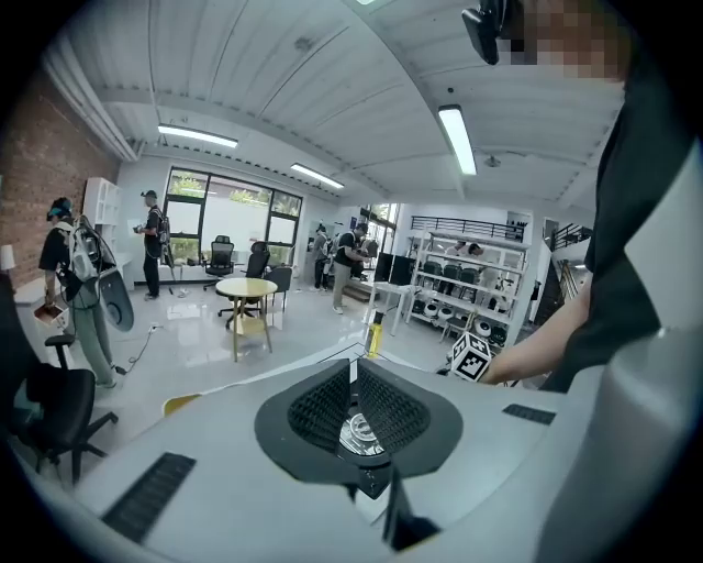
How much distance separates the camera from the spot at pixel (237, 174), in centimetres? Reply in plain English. The spot at pixel (237, 174) sits 328.6 cm from the camera.
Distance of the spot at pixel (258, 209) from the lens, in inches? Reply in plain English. The spot at pixel (258, 209) lies at roughly 160.0 in from the camera.
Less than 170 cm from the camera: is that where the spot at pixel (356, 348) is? yes
